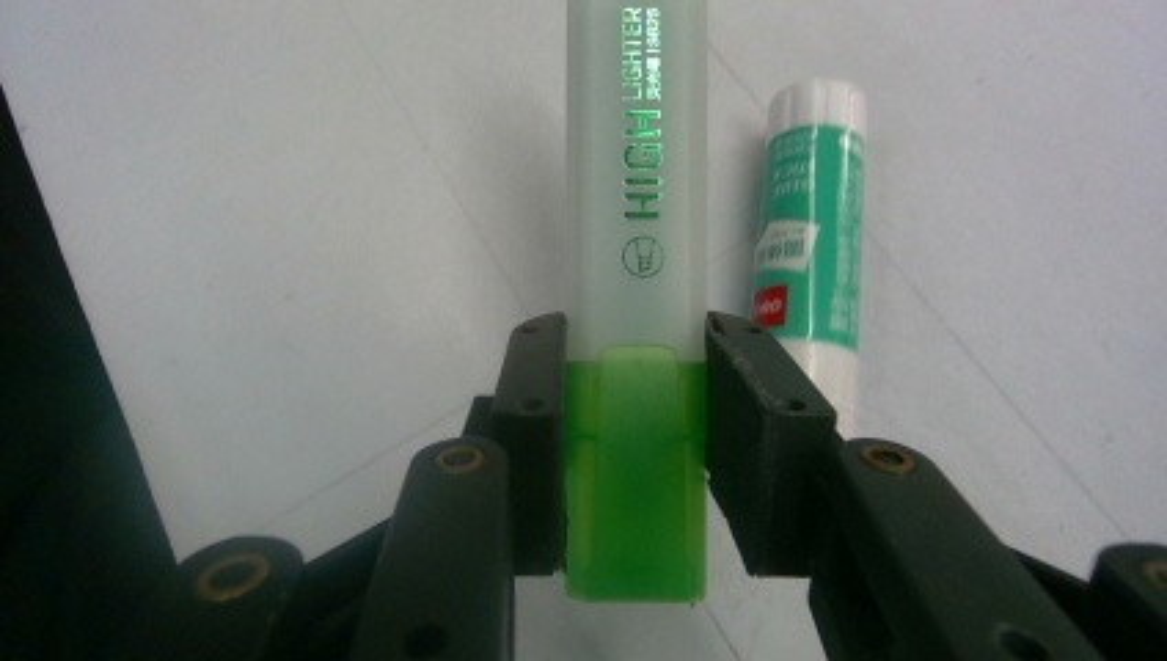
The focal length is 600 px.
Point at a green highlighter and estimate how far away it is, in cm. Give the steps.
Location: (634, 39)
Opposite edges: (571, 300), (703, 300)
Size in pixels = 703 - 571 = 132 px
True size ≈ 1.9 cm
Distance from the camera = focal length * true size / size in pixels = 600 * 1.9 / 132 = 8.6 cm
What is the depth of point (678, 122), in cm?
8.5
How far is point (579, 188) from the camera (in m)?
0.086
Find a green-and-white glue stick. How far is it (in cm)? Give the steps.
Location: (807, 249)
Opposite edges: (755, 256), (859, 259)
Size in pixels = sqrt((859 - 755)^2 + (259 - 256)^2) = 104 px
True size ≈ 2.4 cm
Distance from the camera = focal length * true size / size in pixels = 600 * 2.4 / 104 = 13.8 cm
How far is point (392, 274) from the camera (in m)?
0.169
